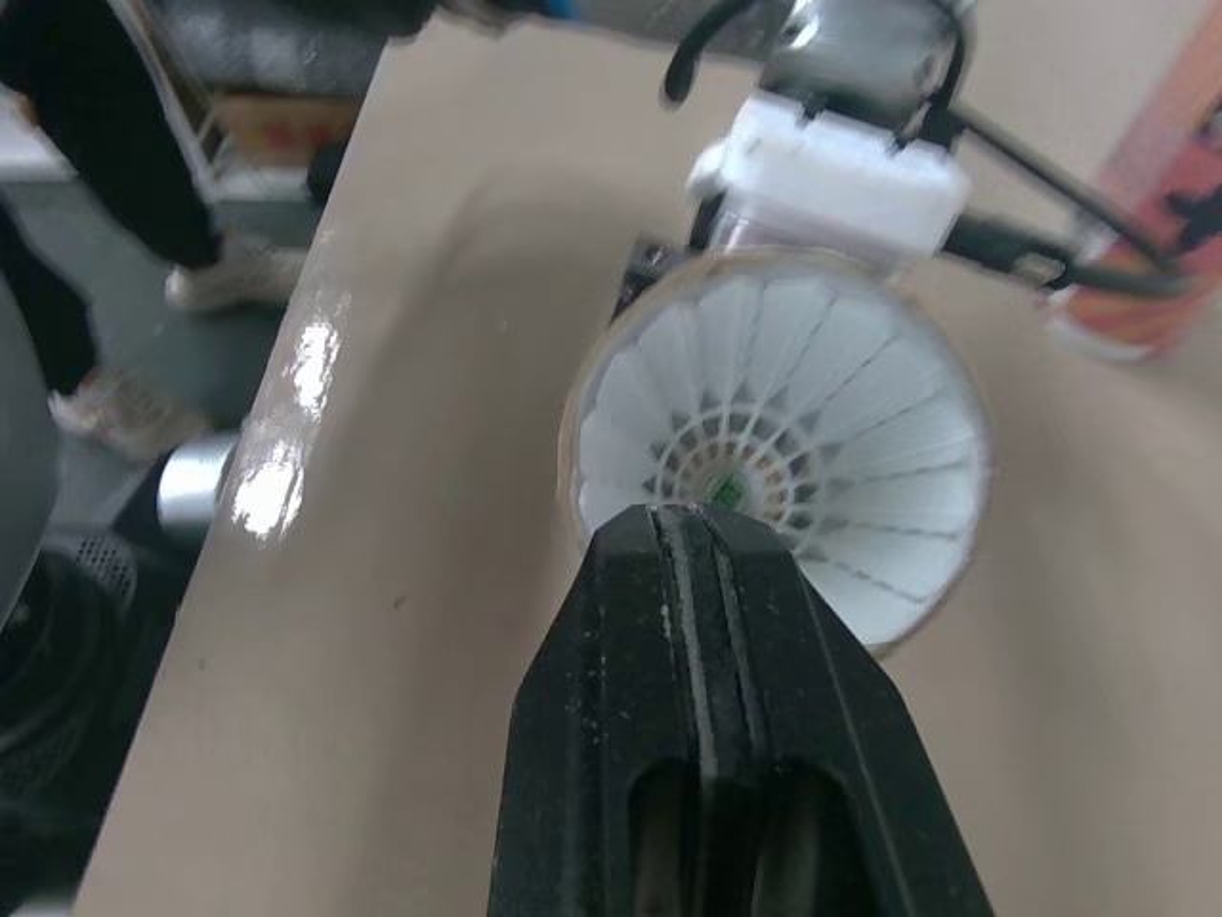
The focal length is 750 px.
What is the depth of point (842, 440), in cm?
15.0
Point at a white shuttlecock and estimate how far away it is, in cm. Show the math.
Location: (774, 390)
Endpoints: (593, 355), (982, 503)
Size in pixels = √((982 − 593)² + (503 − 355)²) = 416 px
Real size ≈ 7.6 cm
Depth = focal length × real size / size in pixels = 750 × 7.6 / 416 = 13.7 cm
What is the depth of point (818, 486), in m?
0.153
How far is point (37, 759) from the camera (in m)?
0.298
